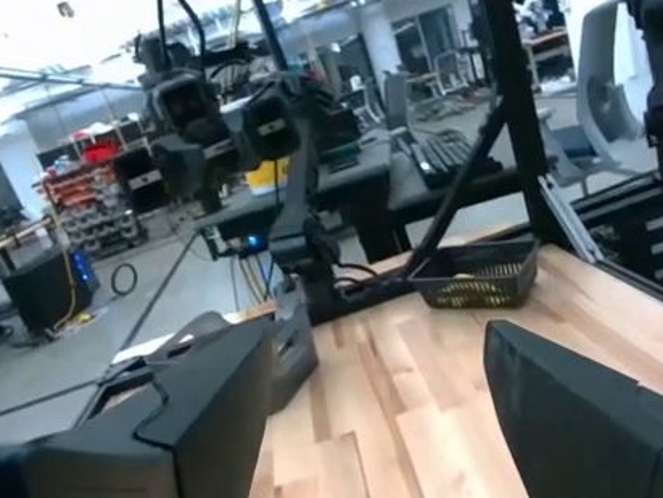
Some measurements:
Compute the depth of the point at (x=432, y=83) in camera coordinates. I need it in cm. Roughly 397.0 centimetres from the viewpoint.
please estimate depth for the point at (x=528, y=303)
I need it in cm. Depth: 69.0 centimetres.
What's the range from the camera to the point at (x=31, y=57)? I need it in cm. Somewhere near 362.9 centimetres.
